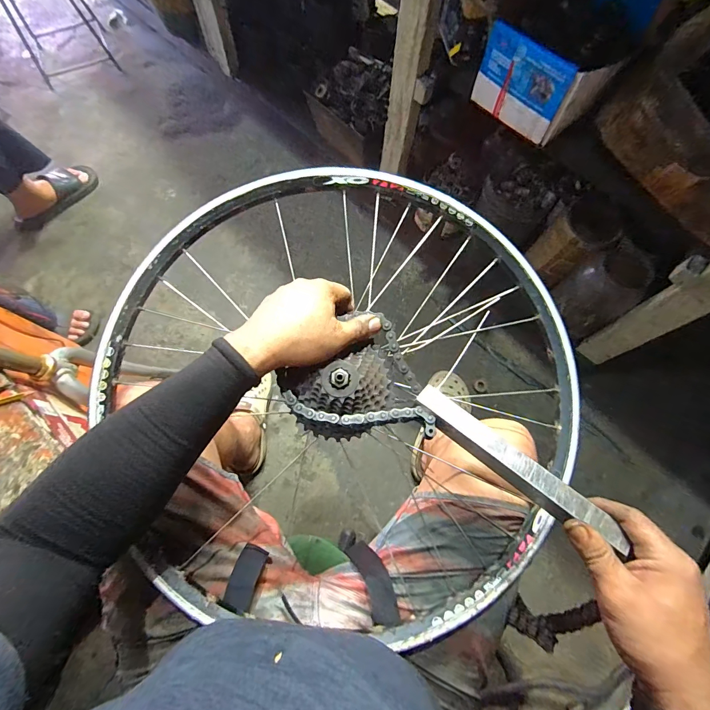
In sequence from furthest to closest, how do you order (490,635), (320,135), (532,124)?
1. (320,135)
2. (532,124)
3. (490,635)

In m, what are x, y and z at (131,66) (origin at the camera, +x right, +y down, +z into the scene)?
(-0.839, -1.084, 1.386)

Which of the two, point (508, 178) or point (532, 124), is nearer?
point (532, 124)

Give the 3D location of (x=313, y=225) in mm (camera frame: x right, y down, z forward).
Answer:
(-134, -418, 1190)

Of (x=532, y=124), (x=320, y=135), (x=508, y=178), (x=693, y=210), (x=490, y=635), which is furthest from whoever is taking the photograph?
(x=320, y=135)

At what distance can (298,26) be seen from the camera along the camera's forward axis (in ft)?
3.832

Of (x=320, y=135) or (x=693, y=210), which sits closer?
(x=693, y=210)

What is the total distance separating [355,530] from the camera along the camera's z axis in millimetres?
899

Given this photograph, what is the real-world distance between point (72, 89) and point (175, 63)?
376 mm

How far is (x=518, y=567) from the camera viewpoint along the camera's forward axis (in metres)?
0.399

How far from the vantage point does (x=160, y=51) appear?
139.1 centimetres

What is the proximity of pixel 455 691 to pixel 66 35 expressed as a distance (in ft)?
7.483

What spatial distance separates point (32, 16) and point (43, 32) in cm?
5.4

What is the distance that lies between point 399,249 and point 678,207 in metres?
0.691

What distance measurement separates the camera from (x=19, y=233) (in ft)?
3.770

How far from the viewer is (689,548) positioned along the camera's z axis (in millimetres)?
885

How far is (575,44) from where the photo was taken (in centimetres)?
68.3

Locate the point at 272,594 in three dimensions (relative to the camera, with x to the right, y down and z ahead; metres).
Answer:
(-0.101, 0.296, 0.455)

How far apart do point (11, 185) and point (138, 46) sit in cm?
84.3

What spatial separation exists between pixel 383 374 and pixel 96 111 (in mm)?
1550

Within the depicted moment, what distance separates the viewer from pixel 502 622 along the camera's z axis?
1.412 ft

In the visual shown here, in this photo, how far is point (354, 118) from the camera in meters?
1.021

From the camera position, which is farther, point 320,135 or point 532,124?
point 320,135
